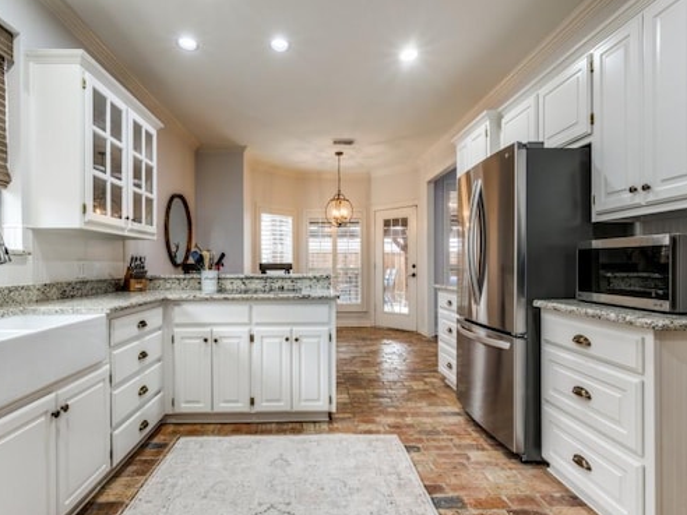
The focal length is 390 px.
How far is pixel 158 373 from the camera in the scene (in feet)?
8.30

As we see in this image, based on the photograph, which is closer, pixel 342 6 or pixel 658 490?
pixel 658 490

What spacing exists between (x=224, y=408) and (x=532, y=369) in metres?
1.99

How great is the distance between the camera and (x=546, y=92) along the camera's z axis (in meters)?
2.62

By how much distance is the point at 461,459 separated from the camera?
7.51 feet

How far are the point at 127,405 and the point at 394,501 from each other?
151 cm

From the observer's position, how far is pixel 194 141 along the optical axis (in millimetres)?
5091

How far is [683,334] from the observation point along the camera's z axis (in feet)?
5.08

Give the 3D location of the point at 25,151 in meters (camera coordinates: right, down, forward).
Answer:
(-1.78, -0.59, 2.07)

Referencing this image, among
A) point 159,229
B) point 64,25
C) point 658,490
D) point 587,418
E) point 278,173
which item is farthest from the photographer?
point 278,173

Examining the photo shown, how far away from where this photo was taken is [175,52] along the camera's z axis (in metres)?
2.98

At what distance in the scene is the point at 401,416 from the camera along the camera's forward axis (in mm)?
2895

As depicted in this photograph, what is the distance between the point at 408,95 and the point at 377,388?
2.82m

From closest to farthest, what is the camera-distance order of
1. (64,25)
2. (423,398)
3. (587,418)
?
(587,418) < (64,25) < (423,398)

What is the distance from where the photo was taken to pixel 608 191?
2.15 m

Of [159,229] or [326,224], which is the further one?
[326,224]

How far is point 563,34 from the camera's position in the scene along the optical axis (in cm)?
286

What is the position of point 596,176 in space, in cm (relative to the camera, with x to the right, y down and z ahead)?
(137, -44, 223)

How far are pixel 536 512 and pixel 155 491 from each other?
5.94ft

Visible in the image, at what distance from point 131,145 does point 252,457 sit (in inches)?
90.3

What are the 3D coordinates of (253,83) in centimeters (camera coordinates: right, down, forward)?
(-84, -160, 355)

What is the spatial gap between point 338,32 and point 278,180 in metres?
3.99
